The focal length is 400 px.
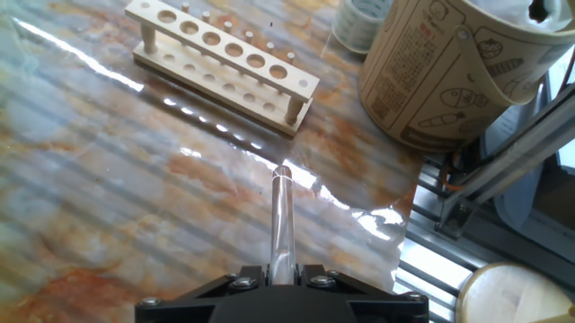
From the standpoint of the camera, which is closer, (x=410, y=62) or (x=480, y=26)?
(x=480, y=26)

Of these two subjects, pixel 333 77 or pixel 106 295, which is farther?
pixel 333 77

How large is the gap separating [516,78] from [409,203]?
0.616 ft

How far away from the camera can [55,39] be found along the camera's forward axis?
52.4 cm

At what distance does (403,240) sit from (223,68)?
32.0cm

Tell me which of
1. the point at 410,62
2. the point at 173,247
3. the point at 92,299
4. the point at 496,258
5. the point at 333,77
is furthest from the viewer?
the point at 333,77

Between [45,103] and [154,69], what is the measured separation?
0.436 ft

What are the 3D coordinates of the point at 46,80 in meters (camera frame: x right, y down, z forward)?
(-0.294, -0.094, 0.492)

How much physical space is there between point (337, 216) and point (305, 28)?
317 millimetres

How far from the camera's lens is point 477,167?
0.477 metres

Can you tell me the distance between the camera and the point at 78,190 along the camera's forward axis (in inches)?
17.11

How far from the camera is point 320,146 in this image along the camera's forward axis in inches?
20.92

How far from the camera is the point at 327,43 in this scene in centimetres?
63.3

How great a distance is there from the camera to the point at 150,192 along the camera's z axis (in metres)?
0.451

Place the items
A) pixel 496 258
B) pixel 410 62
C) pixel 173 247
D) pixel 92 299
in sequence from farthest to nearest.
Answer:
pixel 496 258, pixel 410 62, pixel 173 247, pixel 92 299

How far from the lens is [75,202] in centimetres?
42.8

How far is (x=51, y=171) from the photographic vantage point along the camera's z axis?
0.438 m

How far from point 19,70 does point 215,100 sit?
0.234 meters

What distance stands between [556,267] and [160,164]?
50.8 centimetres

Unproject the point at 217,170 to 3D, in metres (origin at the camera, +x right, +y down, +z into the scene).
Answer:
(-0.086, 0.016, 0.481)

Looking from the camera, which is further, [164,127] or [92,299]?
[164,127]

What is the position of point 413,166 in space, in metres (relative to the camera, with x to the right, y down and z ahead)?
(0.167, 0.012, 0.549)

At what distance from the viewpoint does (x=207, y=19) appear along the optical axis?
493 mm
